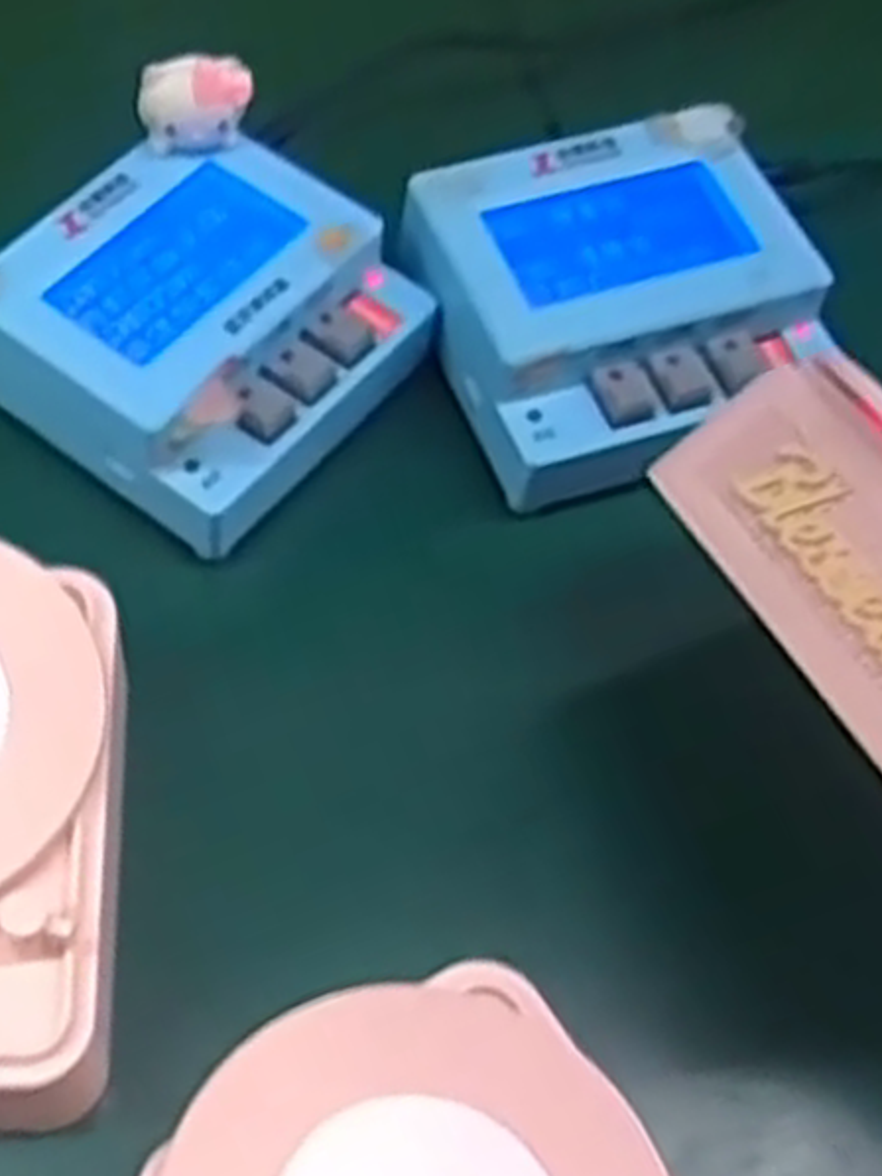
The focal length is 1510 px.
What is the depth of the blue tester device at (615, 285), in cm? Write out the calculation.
Edge pixels: (442, 368), (805, 230)
Actual size ≈ 11.3 cm
Size in the image = √((805 - 442)² + (368 - 230)²) = 388 px
Depth = focal length · actual size / size in the image = 1510 · 11.3 / 388 = 44.0 cm
